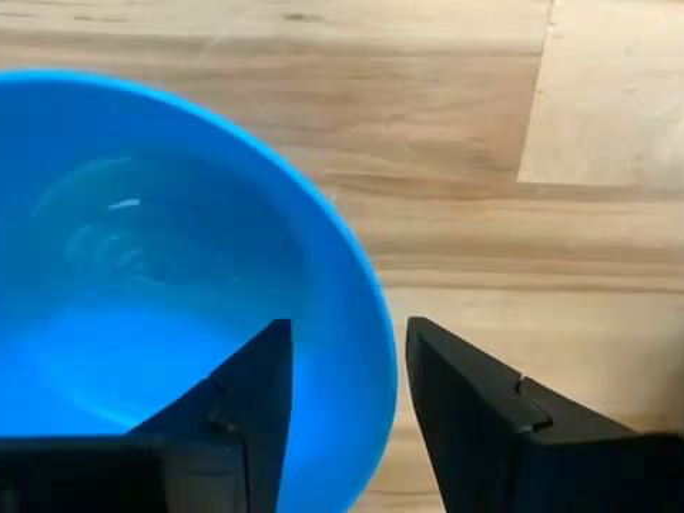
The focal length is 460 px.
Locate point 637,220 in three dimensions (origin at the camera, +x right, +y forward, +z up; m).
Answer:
(0.082, 0.134, 0.010)

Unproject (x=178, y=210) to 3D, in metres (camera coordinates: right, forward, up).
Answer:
(-0.044, 0.122, 0.013)

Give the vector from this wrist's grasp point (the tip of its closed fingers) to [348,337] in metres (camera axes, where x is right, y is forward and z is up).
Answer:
(-0.001, 0.013, -0.002)

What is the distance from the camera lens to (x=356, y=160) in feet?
0.405

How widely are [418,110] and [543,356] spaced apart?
85mm

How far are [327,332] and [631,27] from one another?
10.8 centimetres

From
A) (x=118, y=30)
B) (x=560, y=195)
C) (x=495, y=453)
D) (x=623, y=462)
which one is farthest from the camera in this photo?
(x=560, y=195)

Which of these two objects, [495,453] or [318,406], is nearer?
[495,453]

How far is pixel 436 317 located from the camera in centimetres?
14.1

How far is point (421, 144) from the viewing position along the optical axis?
0.123 metres

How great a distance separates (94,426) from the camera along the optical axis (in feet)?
0.443

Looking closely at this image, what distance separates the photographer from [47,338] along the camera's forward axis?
0.421 feet

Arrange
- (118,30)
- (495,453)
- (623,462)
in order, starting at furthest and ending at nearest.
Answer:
(118,30), (495,453), (623,462)

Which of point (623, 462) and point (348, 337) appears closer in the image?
point (623, 462)

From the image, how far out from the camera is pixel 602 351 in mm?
148

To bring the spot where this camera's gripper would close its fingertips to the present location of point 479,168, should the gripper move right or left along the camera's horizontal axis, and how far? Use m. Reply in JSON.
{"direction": "right", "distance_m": 0.034}

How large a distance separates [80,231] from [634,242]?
0.509ft

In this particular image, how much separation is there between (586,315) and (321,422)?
0.280 ft

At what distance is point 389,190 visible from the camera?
127 mm

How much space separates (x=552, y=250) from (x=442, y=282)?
0.032m

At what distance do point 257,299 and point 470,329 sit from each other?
2.55 inches

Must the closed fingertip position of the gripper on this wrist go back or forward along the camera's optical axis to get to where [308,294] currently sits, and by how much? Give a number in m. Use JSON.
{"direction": "forward", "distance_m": 0.022}

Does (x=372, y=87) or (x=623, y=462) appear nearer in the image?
(x=623, y=462)

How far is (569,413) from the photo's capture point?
6.4 cm

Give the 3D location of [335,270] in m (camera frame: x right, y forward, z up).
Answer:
(-0.002, 0.123, -0.004)

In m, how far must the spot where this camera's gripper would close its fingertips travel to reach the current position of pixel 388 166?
0.047

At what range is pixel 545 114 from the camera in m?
0.123
